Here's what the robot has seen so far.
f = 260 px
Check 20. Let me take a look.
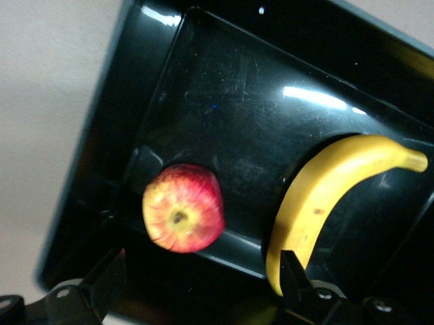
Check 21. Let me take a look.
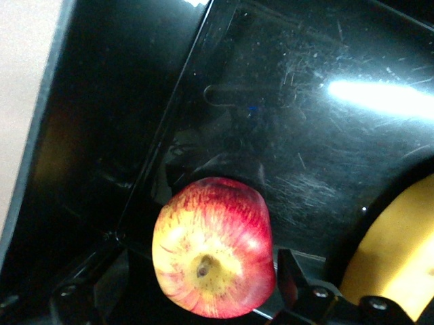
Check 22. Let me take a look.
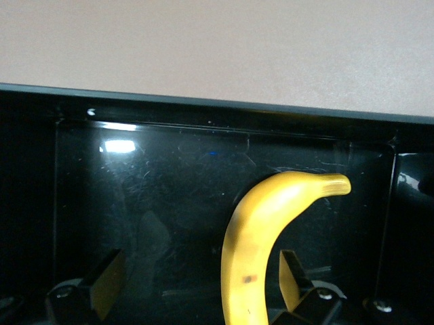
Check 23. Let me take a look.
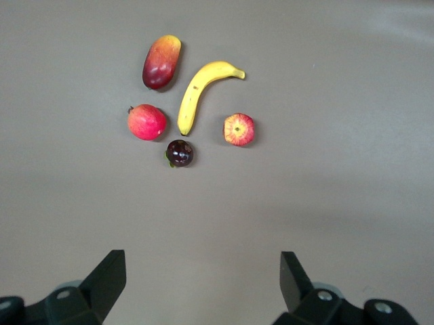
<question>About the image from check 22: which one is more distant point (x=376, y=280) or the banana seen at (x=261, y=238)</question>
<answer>Point (x=376, y=280), I'd say.</answer>
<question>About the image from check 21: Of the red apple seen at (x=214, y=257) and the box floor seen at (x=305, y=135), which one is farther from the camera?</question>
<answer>The box floor lies farther out.</answer>
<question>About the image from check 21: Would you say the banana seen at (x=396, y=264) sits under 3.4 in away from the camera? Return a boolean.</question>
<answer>false</answer>
